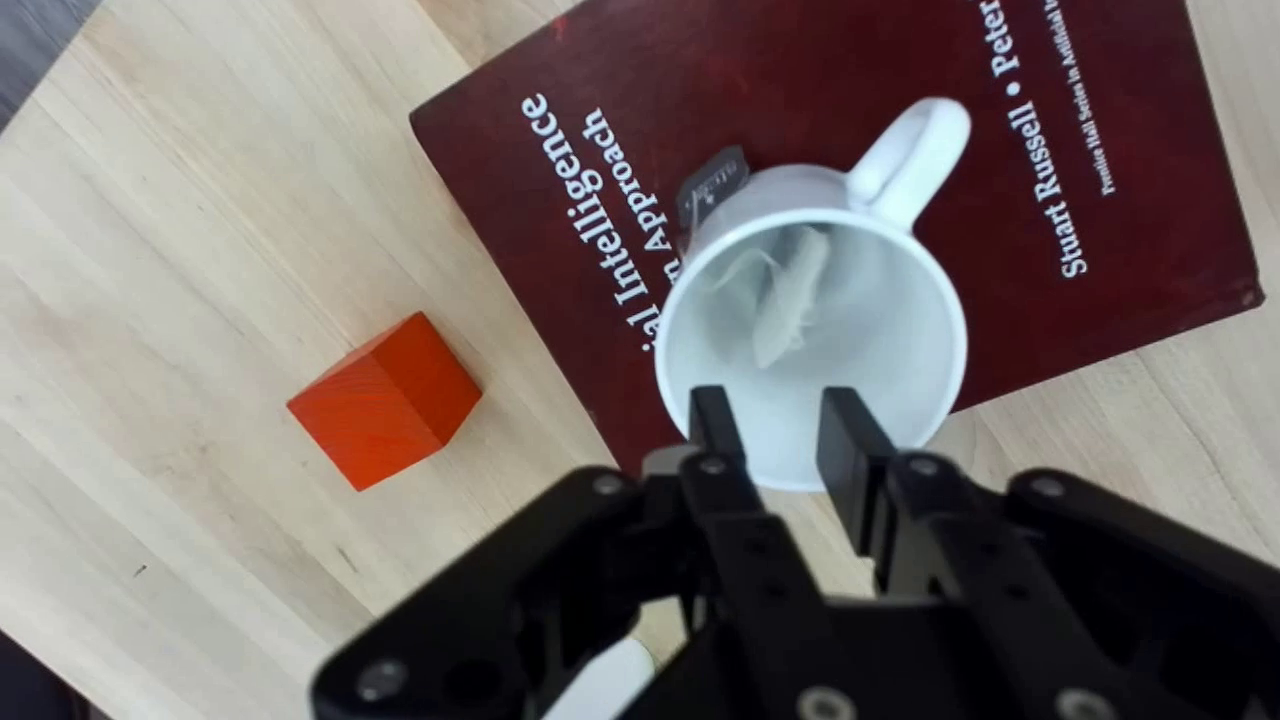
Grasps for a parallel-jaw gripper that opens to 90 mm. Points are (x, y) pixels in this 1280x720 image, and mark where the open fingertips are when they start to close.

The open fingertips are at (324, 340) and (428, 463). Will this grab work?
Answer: Yes

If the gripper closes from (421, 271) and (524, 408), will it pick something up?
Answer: No

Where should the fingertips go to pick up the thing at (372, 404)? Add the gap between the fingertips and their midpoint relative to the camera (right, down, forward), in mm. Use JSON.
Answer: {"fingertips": [[340, 316], [444, 466]], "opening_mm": 83, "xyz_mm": [-114, 15, 334]}

